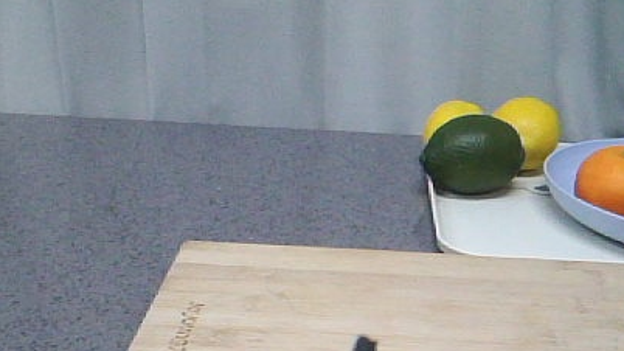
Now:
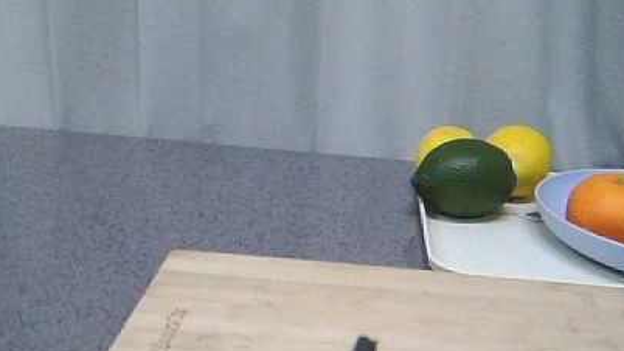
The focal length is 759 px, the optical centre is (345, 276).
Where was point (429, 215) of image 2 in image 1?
[438, 193]
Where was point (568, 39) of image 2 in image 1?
[575, 6]
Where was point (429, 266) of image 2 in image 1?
[438, 248]
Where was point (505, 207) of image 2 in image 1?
[514, 181]
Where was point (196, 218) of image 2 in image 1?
[207, 205]
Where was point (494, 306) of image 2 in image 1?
[503, 289]
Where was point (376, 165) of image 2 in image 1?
[384, 141]
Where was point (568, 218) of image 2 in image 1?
[577, 193]
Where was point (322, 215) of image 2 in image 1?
[331, 196]
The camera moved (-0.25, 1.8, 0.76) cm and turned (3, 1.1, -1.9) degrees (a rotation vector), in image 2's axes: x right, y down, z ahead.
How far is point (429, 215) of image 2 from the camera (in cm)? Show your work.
Match in image 1: (438, 193)
Lens distortion: small
With the camera's turn undone = (438, 193) rotated by (-3, -1.1, 1.9) degrees = (425, 236)
Shift in y = 236 - 215 = 21 px
Pixels from centre = 236 - 276 = -40 px
Depth = (focal length × move down - pixels from centre × move ahead) / shift = (759 × 1.8 - (-40) × 0.76) / 21 = (1366.2 - (-30.4)) / 21 = 1396.6 / 21 = 66.5 cm
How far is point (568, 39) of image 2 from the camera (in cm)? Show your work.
Match in image 1: (575, 6)
Lens distortion: small
With the camera's turn undone = (575, 6) rotated by (-3, -1.1, 1.9) degrees = (563, 59)
Shift in y = 59 - 39 = 20 px
Pixels from centre = 59 - 276 = -217 px
Depth = (focal length × move down - pixels from centre × move ahead) / shift = (759 × 1.8 - (-217) × 0.76) / 20 = (1366.2 - (-164.92)) / 20 = 1531.12 / 20 = 76.6 cm
